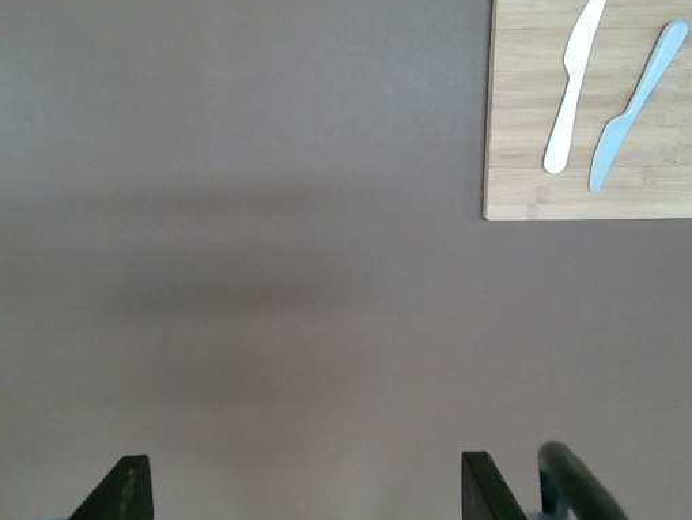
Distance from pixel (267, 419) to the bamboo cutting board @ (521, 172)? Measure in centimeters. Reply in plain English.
The bamboo cutting board @ (521, 172) and pixel (267, 419) are 39.8 cm apart.
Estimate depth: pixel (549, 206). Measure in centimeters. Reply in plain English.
Pixel (549, 206) appears at a camera distance of 54.6 cm.
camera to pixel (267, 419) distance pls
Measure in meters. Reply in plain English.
Measured from the camera, pixel (267, 419) is 0.619 m away.
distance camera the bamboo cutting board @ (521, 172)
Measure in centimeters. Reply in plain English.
The bamboo cutting board @ (521, 172) has a depth from the camera of 53.8 cm.
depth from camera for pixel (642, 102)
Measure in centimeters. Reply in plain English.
The camera sees pixel (642, 102) at a depth of 52.2 cm.
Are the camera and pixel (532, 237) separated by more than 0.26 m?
Yes
